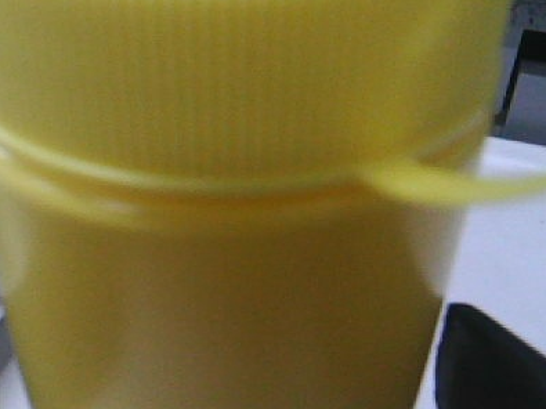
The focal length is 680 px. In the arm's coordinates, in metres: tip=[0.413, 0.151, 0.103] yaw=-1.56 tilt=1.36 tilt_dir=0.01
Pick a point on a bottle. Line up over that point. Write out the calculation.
Bottle: at (219, 203)
Spot straight below the gripper: (232, 358)
Error right in the picture ≈ -0.001 m
Error up in the picture ≈ -0.023 m (as if seen from straight overhead; perspective puts the point's pixel above the landing spot)
Picture right, in the arm's axes = (cos(yaw), sin(yaw)) = (cos(-1.56), sin(-1.56)) = (0.011, -1.000)
Picture up, in the arm's axes = (-sin(yaw), cos(yaw)) = (1.000, 0.011)
Move = error right * picture right + error up * picture up = -0.001 * (0.011, -1.000) + (-0.023) * (1.000, 0.011) = (-0.023, 0.001) m
New position = tip + move = (0.413, 0.151) + (-0.023, 0.001) = (0.390, 0.152) m
Length of the move = sqrt((-0.023)^2 + 0.001^2) = 0.023 m
Lined up to begin with (within 0.02 m)? 0.023 >= 0.02, so no
